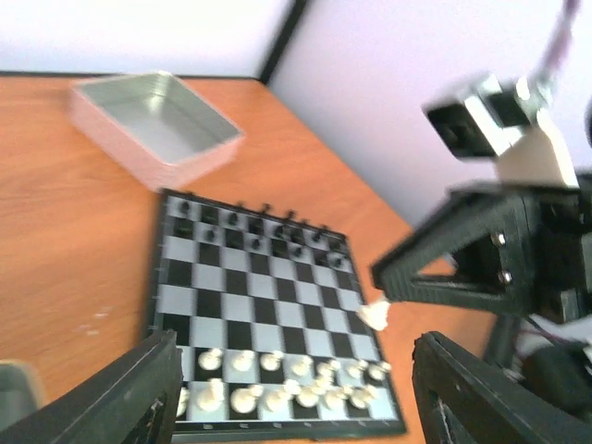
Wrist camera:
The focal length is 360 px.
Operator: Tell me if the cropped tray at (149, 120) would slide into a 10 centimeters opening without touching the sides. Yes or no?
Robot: No.
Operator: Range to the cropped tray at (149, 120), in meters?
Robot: 0.548 meters.
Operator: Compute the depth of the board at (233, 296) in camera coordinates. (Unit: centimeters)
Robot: 39.1 centimeters.
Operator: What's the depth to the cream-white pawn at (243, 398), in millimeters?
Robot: 315 millimeters.
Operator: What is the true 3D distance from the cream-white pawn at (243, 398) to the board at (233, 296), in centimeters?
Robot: 10.8 centimeters.
